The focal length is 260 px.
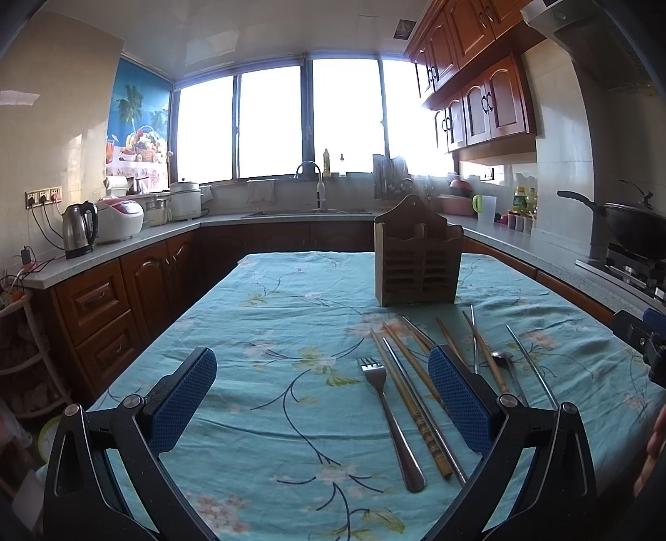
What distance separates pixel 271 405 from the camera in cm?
21.5

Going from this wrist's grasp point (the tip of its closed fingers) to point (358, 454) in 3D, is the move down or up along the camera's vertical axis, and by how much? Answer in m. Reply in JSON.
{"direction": "down", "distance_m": 0.105}

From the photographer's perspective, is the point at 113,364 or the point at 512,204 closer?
the point at 113,364

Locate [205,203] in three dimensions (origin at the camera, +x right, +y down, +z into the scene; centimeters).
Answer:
(-97.3, -59.2, 196.9)

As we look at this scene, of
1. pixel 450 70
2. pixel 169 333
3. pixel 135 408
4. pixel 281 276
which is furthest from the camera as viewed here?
pixel 450 70

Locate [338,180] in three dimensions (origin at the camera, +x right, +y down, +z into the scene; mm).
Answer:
(133, -709, 1885)

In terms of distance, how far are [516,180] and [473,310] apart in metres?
1.357

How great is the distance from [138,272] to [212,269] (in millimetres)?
630

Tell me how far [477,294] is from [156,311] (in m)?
1.290

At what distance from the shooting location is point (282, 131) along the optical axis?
1.978m

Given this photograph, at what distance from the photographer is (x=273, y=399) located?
22.3cm

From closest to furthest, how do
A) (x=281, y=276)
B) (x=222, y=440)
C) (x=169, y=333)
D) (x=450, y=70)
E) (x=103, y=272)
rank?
1. (x=222, y=440)
2. (x=169, y=333)
3. (x=281, y=276)
4. (x=103, y=272)
5. (x=450, y=70)

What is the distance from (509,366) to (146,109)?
8.579 feet

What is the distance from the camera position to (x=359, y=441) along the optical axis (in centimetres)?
17.4

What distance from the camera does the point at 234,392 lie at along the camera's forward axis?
0.748 feet

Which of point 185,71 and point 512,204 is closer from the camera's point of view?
point 512,204

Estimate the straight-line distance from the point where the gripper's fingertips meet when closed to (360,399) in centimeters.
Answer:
13.2

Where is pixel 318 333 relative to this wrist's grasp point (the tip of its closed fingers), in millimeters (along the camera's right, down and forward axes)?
(-3, 48, 213)

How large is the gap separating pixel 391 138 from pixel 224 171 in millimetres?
1498

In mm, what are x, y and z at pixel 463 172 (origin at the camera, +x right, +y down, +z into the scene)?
(1242, -876, 1875)

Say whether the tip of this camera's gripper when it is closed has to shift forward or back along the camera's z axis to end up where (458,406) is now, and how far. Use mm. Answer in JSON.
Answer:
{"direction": "back", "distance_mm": 56}

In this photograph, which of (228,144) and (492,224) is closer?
(492,224)

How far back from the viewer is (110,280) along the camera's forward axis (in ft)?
2.488

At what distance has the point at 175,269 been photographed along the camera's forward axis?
4.068ft

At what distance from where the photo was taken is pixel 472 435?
60mm

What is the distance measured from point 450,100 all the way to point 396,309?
1.760 m

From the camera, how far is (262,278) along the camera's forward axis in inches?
22.27
